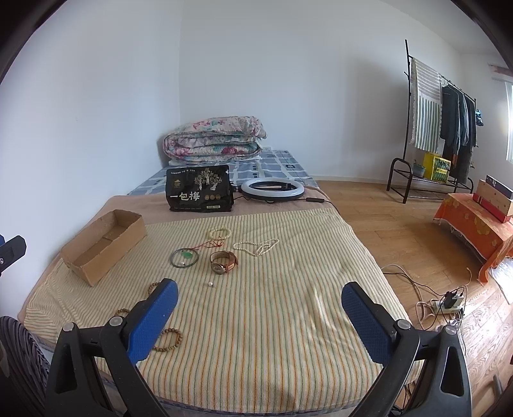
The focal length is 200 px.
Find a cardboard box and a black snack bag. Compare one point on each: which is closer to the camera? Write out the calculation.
Cardboard box: pixel (102, 242), depth ≈ 47.9 cm
Black snack bag: pixel (195, 189), depth ≈ 64.3 cm
Comparison: 47.9 < 64.3
Answer: cardboard box
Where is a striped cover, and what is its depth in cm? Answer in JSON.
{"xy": [271, 342], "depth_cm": 26.9}
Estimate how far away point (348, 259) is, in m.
0.433
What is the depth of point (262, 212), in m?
0.648
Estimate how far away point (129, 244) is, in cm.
46.3
